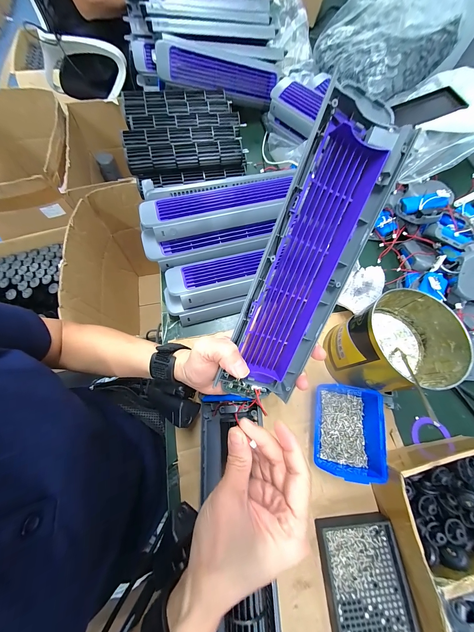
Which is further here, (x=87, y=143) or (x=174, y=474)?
(x=87, y=143)

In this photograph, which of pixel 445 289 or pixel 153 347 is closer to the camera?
pixel 153 347

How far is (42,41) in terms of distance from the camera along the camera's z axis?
0.732m

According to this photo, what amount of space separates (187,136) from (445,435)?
68.7cm

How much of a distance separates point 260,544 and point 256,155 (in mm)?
646

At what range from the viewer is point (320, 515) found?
291mm

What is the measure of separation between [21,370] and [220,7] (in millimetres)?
763

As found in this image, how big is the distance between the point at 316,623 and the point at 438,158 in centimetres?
77.5

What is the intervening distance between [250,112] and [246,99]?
0.030m

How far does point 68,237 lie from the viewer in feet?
2.156

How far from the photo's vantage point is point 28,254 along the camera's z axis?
0.907 meters

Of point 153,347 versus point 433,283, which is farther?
point 433,283

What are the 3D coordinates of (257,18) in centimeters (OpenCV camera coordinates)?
(4.5, -65.0, 47.8)

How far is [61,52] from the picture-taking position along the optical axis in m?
0.771

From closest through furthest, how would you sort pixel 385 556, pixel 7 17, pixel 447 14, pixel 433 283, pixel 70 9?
pixel 385 556 < pixel 433 283 < pixel 447 14 < pixel 70 9 < pixel 7 17

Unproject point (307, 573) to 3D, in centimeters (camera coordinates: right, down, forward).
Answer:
(8.7, 31.7, 26.9)

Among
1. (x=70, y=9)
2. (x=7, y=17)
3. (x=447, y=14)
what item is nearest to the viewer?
(x=447, y=14)

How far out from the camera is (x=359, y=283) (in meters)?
0.377

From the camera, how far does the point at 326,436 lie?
1.032 feet

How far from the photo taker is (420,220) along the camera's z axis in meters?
0.404

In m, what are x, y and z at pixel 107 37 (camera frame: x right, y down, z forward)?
(-0.436, -0.939, 0.738)

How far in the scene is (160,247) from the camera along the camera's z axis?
366mm

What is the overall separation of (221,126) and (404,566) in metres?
0.747
